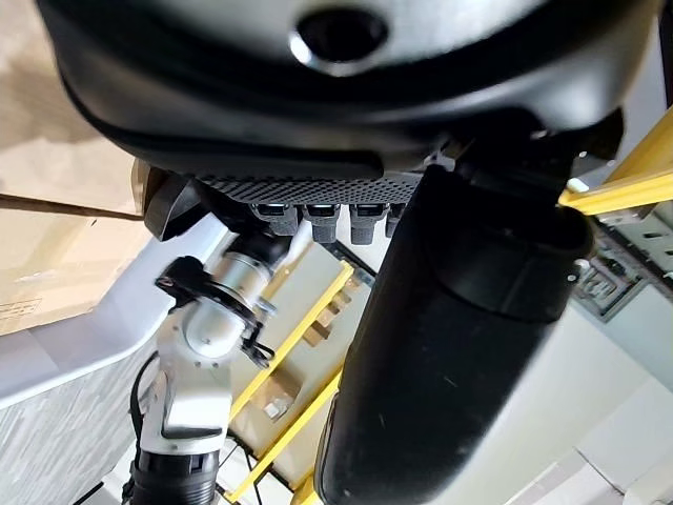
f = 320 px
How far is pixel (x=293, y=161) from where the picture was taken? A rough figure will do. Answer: 6 cm
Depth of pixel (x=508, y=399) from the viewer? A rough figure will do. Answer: 8 cm
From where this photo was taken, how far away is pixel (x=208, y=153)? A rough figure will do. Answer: 6 cm
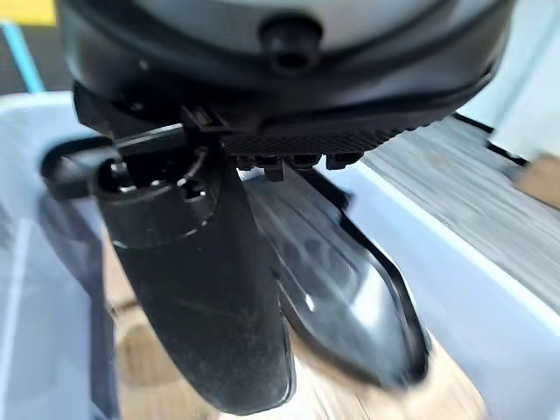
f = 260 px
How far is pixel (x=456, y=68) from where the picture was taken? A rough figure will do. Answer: 5 cm
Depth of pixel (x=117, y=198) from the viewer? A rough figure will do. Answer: 6 cm
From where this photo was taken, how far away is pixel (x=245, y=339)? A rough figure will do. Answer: 9 cm
